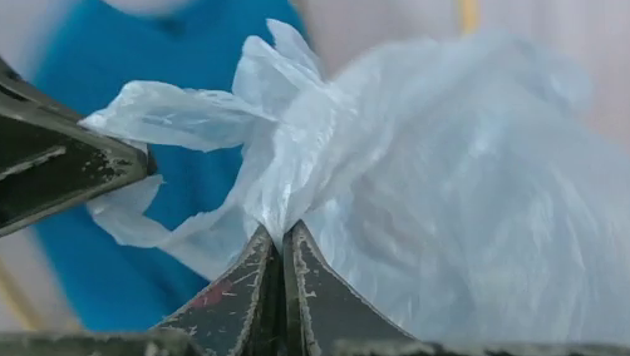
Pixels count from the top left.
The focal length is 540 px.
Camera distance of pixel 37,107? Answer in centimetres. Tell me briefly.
23.5 centimeters from the camera.
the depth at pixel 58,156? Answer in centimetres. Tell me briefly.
The camera is 22.7 centimeters from pixel 58,156.
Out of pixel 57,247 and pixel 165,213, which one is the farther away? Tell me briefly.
The more distant is pixel 165,213.
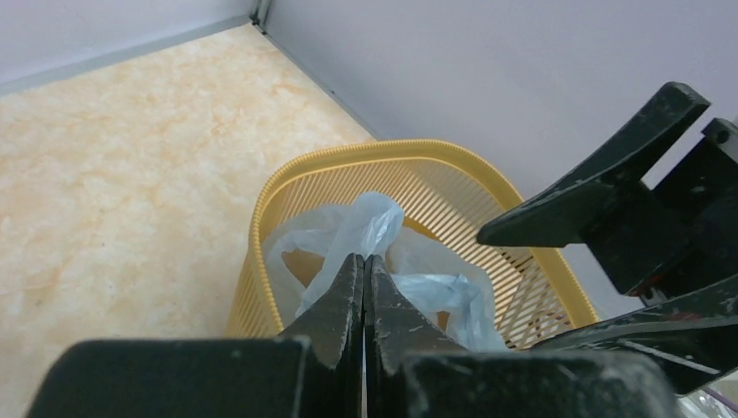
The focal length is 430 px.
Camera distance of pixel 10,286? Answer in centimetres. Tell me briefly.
44.1 centimeters from the camera.
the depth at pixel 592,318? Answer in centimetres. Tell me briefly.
The camera is 33.9 centimeters from pixel 592,318.
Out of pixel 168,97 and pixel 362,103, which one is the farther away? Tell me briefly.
The more distant is pixel 362,103.
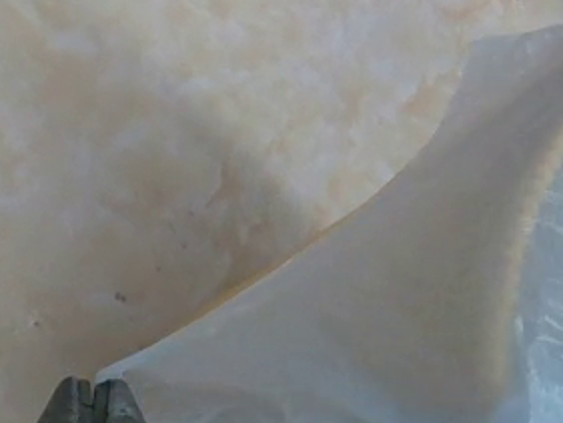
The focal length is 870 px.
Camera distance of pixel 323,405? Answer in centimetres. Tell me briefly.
15.6 centimeters from the camera.
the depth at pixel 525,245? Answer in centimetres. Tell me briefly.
The camera is 16.3 centimeters from pixel 525,245.
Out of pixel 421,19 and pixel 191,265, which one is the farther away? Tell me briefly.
The more distant is pixel 421,19.
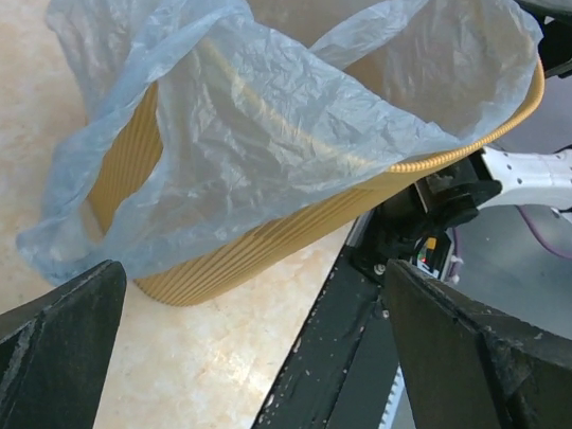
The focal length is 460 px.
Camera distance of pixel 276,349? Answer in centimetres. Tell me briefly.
46.1 centimeters from the camera.
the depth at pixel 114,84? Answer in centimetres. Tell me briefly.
The camera is 16.8 centimeters from pixel 114,84.
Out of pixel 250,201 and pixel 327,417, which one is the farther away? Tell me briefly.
The more distant is pixel 327,417.
